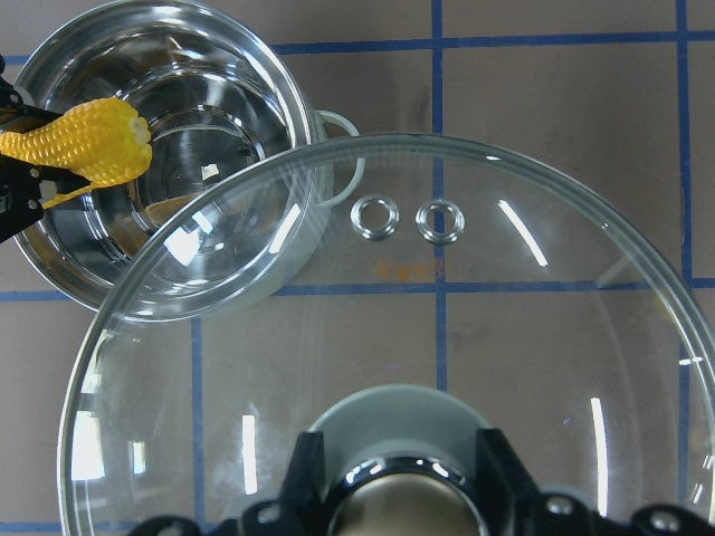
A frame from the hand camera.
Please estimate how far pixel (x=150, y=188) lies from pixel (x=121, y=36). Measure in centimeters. 13.4 cm.
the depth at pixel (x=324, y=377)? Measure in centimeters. 47.9 cm.
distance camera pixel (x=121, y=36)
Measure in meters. 0.393 m.
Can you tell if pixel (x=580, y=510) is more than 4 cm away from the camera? Yes.
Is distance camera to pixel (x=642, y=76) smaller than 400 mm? No.
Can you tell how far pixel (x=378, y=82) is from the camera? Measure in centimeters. 50.1 cm.
